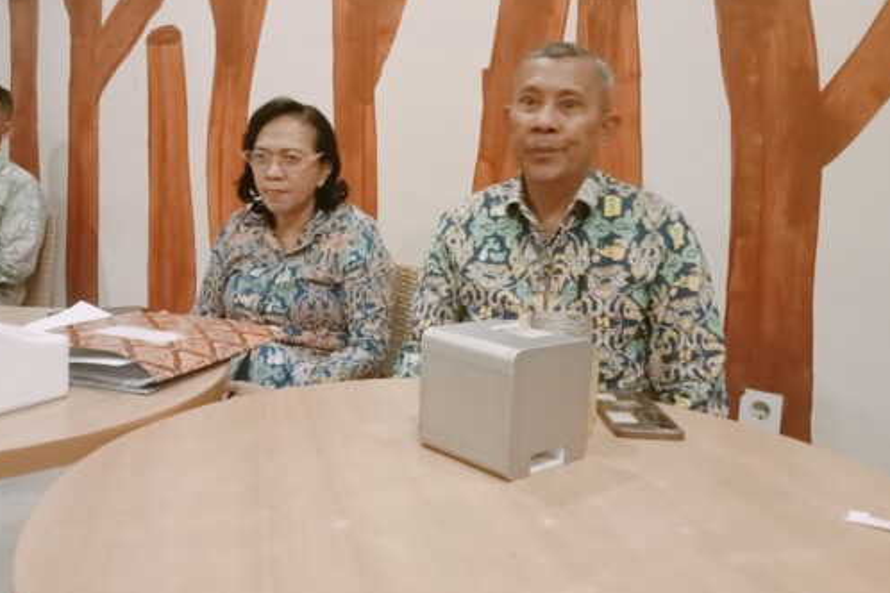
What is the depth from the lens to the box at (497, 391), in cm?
90.9
